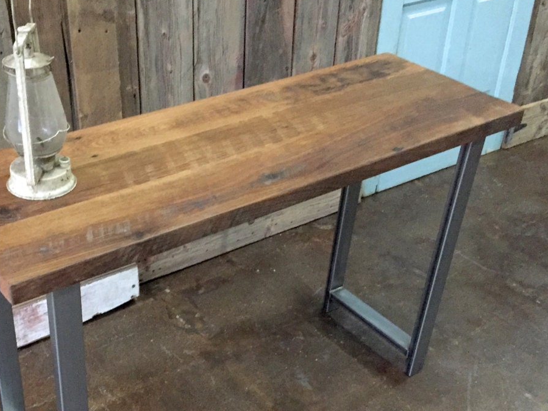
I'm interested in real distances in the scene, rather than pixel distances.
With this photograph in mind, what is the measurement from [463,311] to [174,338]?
954 mm

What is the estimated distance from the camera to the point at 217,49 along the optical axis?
2289 millimetres

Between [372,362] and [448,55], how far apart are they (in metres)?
1.42

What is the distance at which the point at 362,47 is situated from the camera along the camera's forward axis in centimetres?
269

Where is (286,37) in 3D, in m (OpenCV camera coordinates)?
(0.04, -0.55, 2.44)

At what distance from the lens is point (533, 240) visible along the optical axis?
2842 mm

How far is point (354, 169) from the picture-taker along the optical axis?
150 centimetres

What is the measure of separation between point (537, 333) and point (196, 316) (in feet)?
3.52

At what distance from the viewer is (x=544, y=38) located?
3.37 m

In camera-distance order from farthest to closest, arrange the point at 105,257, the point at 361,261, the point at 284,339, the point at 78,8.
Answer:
the point at 361,261
the point at 284,339
the point at 78,8
the point at 105,257

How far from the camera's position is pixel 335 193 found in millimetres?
2890

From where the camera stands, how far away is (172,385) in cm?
202

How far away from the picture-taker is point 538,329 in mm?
2359

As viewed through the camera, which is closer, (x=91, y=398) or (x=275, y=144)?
(x=275, y=144)

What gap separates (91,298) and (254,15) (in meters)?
1.02

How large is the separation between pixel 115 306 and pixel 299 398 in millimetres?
678

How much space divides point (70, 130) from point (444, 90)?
977mm

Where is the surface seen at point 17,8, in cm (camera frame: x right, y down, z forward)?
(-64, -49, 179)

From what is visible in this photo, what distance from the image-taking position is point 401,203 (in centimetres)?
303

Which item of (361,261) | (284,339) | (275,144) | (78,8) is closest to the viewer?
(275,144)

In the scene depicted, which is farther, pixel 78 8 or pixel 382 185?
pixel 382 185

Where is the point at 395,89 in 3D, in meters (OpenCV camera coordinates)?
(0.30, -0.29, 1.88)

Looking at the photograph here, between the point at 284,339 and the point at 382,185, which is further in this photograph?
the point at 382,185
